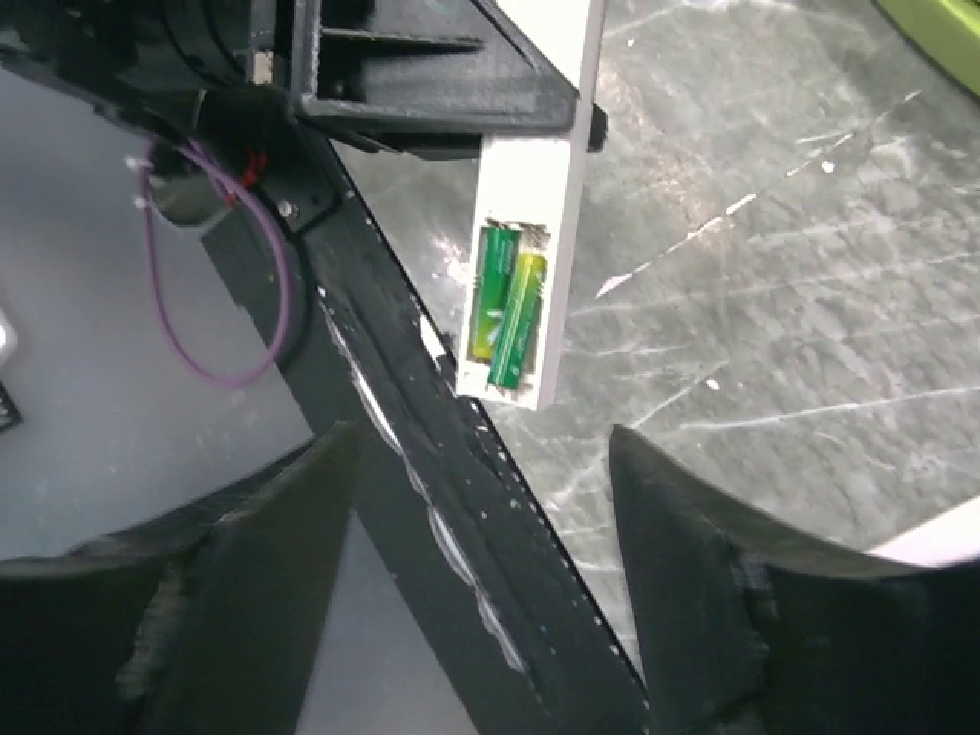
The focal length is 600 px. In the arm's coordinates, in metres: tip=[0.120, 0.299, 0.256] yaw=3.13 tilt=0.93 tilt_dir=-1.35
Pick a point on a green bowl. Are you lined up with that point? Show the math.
Green bowl: pixel (944, 26)
Going straight down, the gripper lands at: (607, 399)
Error right in the picture ≈ 0.167 m
Error up in the picture ≈ 0.181 m
Picture right, in the arm's axes = (cos(yaw), sin(yaw)) = (cos(3.13), sin(3.13)) = (-1.000, 0.012)
Picture up, in the arm's axes = (-sin(yaw), cos(yaw)) = (-0.012, -1.000)
Move = error right × picture right + error up × picture up = 0.167 × (-1.000, 0.012) + 0.181 × (-0.012, -1.000) = (-0.169, -0.179) m
New position = tip + move = (0.120, 0.299) + (-0.169, -0.179) = (-0.049, 0.120) m
Distance to move = √((-0.169)² + (-0.179)²) = 0.246 m
Lined up (within 0.02 m)? 0.246 ≥ 0.02, so no
